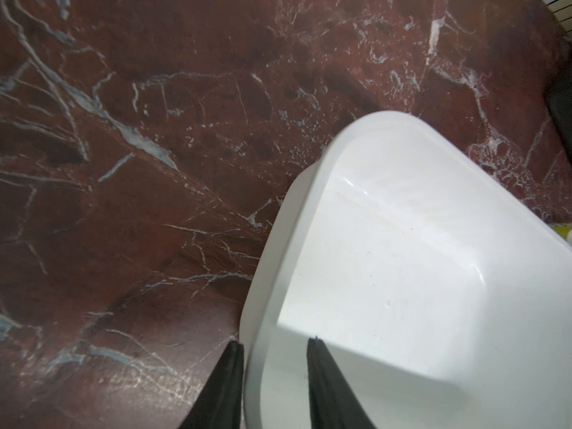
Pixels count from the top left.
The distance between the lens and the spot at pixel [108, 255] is 12.2 cm.
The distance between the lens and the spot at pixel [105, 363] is 12.0 cm.
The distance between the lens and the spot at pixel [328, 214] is 17.4 cm.
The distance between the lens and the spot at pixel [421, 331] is 20.6 cm.
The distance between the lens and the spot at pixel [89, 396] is 11.7 cm.
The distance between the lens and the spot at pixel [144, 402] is 12.7 cm.
